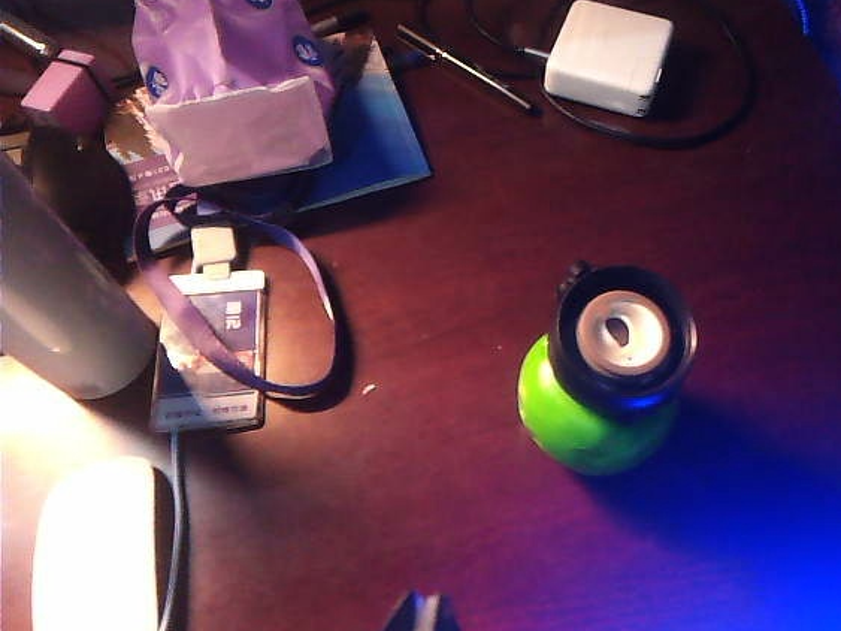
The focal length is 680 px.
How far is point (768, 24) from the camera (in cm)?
54.6
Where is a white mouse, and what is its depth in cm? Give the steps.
Location: (97, 574)
Edge pixels: (34, 567), (162, 579)
Apparent size = √((162 − 34)² + (579 − 567)²) = 129 px
Real size ≈ 6.5 cm
Depth = focal length × real size ÷ apparent size = 680 × 6.5 ÷ 129 = 34.3 cm
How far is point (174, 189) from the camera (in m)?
0.45
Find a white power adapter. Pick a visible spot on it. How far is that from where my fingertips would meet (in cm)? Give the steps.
Where the fingertips would meet: pixel (424, 605), depth ≈ 9.5 cm
White power adapter: pixel (605, 62), depth ≈ 48.7 cm
Ahead = object depth − fingertip depth = 48.7 − 9.5 = 39.2 cm
Right of the fingertips ≈ 9.1 cm
Down from the fingertips ≈ -23.2 cm
Straight-line distance = √(ahead² + right² + down²) = √(39.2² + 9.1² + (-23.2)²) = 46.5 cm
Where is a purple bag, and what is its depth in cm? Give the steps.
Location: (230, 56)
Edge pixels: (148, 90), (330, 58)
Apparent size = √((330 − 148)² + (90 − 58)²) = 185 px
Real size ≈ 11.9 cm
Depth = focal length × real size ÷ apparent size = 680 × 11.9 ÷ 185 = 43.7 cm
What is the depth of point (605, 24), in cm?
50.5
